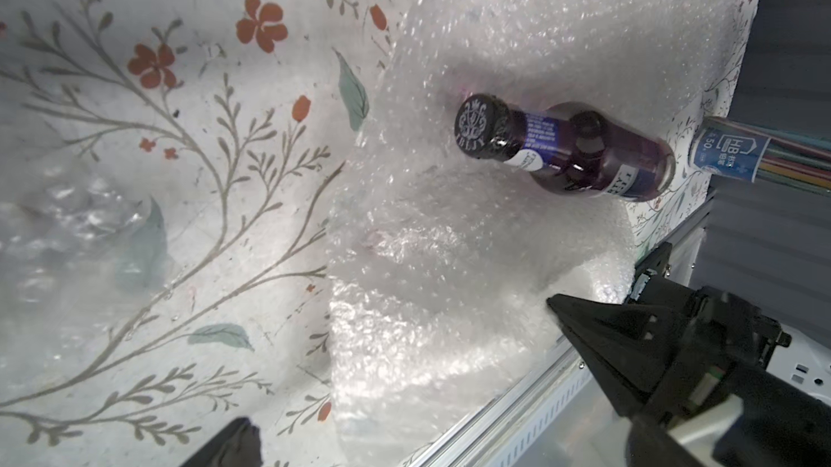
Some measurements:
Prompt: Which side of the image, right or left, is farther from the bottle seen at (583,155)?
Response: left

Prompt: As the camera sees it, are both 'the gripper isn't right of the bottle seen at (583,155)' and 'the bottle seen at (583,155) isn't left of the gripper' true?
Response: yes

